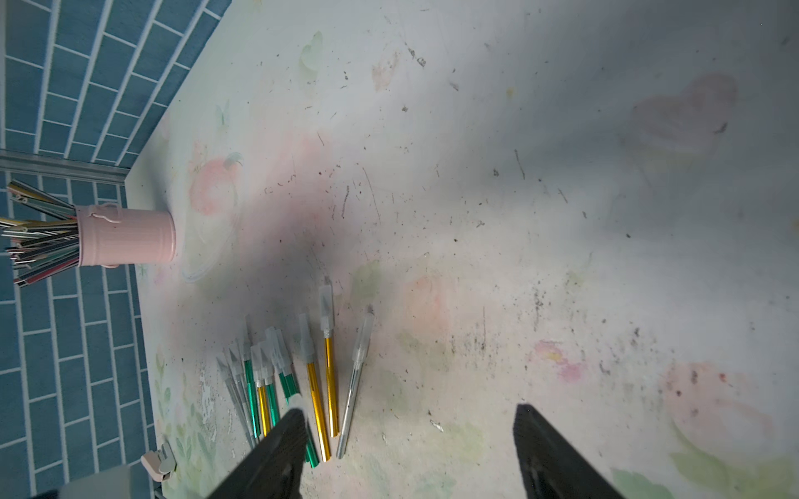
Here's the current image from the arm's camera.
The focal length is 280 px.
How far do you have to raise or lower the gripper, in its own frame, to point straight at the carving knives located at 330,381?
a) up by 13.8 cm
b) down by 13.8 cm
b
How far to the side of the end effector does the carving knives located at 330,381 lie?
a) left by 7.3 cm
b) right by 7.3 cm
a
